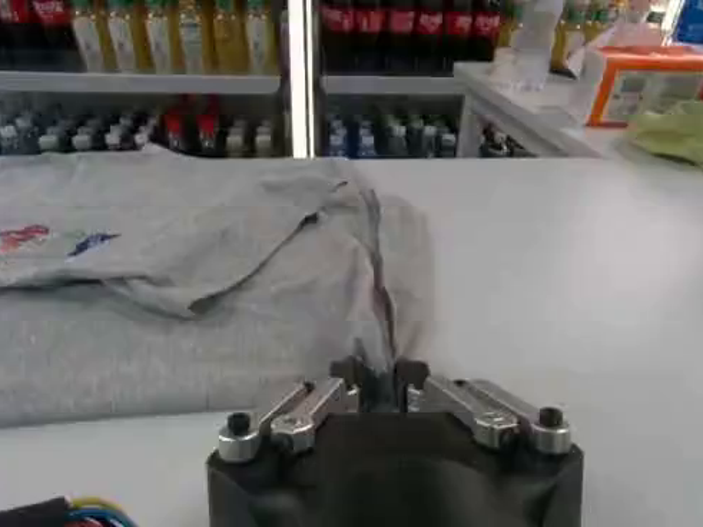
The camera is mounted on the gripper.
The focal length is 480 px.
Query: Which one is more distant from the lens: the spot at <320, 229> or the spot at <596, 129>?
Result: the spot at <596, 129>
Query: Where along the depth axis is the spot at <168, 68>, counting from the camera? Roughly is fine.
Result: approximately 107cm
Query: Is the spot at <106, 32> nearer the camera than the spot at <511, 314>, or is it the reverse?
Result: the spot at <511, 314>
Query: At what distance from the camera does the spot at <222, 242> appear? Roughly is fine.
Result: approximately 30cm
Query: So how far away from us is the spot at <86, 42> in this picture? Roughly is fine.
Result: approximately 104cm
